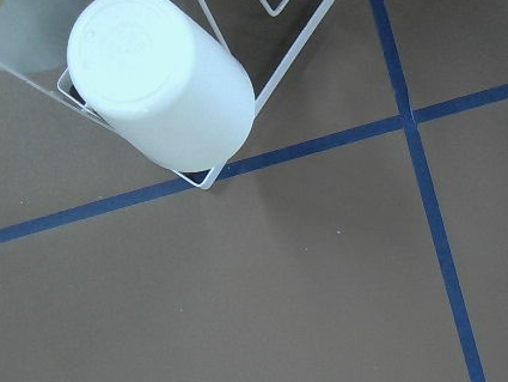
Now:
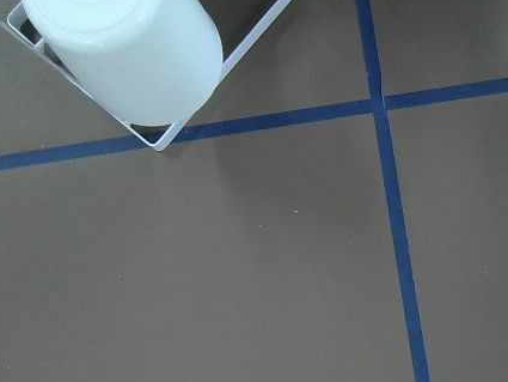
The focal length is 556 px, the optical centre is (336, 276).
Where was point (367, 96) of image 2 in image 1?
[396, 112]
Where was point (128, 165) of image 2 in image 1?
[178, 206]
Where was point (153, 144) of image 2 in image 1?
[199, 184]
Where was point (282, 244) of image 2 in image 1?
[329, 265]
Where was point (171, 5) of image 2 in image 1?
[203, 64]
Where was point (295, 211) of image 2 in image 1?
[338, 231]
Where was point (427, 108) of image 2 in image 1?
[456, 117]
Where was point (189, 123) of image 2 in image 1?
[230, 161]
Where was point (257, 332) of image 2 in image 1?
[314, 351]
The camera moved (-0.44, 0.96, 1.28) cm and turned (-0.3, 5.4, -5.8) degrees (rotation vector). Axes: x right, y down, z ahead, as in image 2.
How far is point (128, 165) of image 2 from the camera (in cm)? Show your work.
Same point in image 1: (178, 206)
Lens distortion: small
With the camera's turn undone = (178, 206) rotated by (0.3, -5.4, 5.8) degrees = (128, 182)
Parallax in y = 182 - 165 = 17 px
Pixels from centre = 182 - 276 = -94 px
Depth = (focal length * move down - pixels from centre * move ahead) / parallax = (556 * 0.96 - (-94) * 1.28) / 17 = (533.76 - (-120.32)) / 17 = 654.08 / 17 = 38.5 cm
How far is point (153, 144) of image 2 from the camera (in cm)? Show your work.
Same point in image 1: (199, 184)
Lens distortion: small
With the camera's turn undone = (199, 184) rotated by (0.3, -5.4, 5.8) degrees = (152, 162)
Parallax in y = 162 - 144 = 18 px
Pixels from centre = 162 - 276 = -114 px
Depth = (focal length * move down - pixels from centre * move ahead) / parallax = (556 * 0.96 - (-114) * 1.28) / 18 = (533.76 - (-145.92)) / 18 = 679.68 / 18 = 37.8 cm
